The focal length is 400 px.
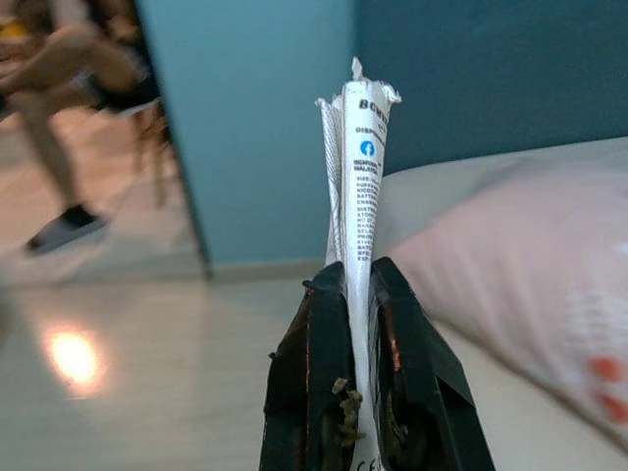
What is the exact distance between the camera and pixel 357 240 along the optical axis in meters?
0.101

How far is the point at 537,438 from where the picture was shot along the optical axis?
1.227 ft

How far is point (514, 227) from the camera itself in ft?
1.389

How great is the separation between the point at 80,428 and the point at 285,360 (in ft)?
3.331

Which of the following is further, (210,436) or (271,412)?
(210,436)

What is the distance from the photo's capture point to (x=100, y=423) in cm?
86.6

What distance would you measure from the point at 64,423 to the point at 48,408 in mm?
65

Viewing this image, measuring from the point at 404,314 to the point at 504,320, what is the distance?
0.367m

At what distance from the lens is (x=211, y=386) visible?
0.922 metres

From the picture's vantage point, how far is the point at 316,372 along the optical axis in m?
0.066

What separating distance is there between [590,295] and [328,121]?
338mm

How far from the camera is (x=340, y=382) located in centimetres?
6.5

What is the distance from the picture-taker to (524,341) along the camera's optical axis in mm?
381

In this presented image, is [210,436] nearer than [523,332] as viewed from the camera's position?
No

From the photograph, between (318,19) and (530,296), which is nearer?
(530,296)

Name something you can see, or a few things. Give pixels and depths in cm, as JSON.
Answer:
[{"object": "white wrapper", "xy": [360, 195], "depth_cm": 10.7}]

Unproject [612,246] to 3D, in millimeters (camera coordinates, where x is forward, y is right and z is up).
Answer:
(368, 275, -16)

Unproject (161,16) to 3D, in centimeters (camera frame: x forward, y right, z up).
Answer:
(80.8, -31.2, 43.3)
